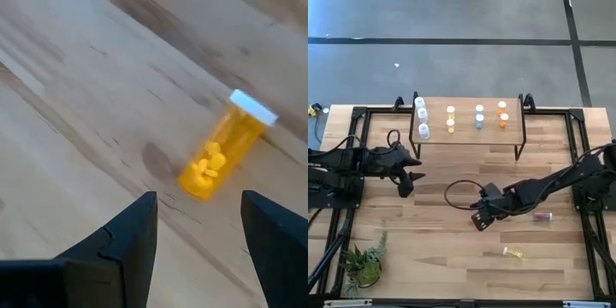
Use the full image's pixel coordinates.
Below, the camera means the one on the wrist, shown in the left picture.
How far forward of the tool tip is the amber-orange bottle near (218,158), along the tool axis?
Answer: approx. 6 centimetres
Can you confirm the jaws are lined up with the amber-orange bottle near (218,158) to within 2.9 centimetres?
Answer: yes
